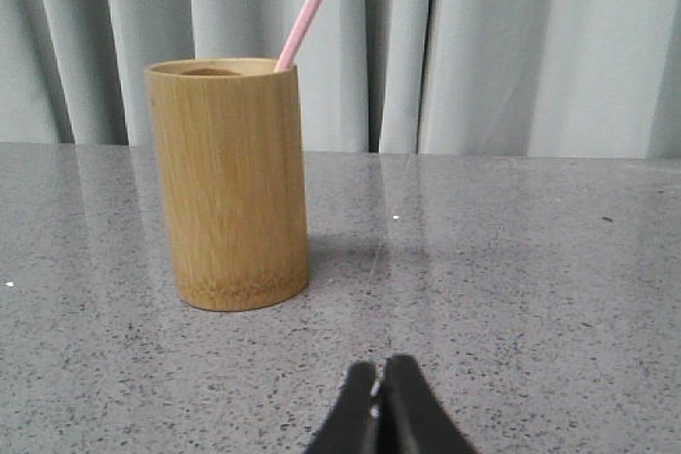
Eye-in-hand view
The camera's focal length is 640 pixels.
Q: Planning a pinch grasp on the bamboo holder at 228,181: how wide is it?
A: 7.3 cm.
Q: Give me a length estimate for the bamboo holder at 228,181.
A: 14.8 cm.
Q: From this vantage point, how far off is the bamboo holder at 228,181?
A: 32.4 cm.
